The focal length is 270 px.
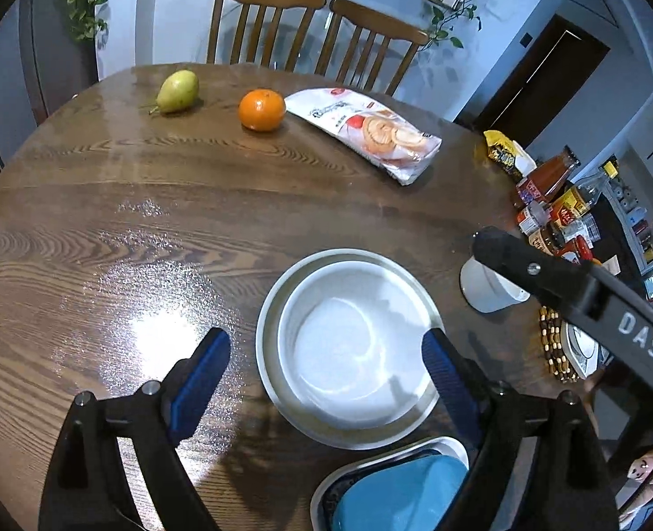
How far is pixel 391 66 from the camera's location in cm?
103.6

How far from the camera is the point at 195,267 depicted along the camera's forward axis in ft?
0.703

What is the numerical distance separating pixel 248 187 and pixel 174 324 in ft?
0.515

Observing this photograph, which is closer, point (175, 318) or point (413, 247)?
point (175, 318)

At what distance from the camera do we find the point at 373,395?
18.5 cm

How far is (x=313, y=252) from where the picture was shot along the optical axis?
259mm

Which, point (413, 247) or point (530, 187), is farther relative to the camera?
point (530, 187)

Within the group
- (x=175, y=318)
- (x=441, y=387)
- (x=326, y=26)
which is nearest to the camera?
(x=441, y=387)

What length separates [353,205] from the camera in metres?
0.304

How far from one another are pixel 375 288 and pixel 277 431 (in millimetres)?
135

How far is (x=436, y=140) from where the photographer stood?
0.329 m

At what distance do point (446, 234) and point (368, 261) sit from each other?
19.1cm

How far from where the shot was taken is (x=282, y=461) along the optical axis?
16.5 centimetres

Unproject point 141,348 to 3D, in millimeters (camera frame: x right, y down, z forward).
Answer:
(-144, 66, 169)

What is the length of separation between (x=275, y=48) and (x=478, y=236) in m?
1.274

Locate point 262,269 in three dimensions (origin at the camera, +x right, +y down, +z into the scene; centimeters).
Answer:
(-5.7, 0.3, 23.4)

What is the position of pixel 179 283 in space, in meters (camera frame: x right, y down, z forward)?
(-0.123, 0.016, 0.204)

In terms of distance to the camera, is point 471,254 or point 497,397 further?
point 471,254

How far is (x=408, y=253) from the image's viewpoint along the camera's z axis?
0.298m

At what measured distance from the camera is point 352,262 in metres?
0.195

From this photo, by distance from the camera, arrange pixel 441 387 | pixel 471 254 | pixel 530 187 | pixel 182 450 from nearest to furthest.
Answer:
pixel 441 387 < pixel 182 450 < pixel 471 254 < pixel 530 187

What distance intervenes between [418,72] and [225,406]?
1.536 meters

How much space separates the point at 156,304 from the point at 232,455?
0.133 metres
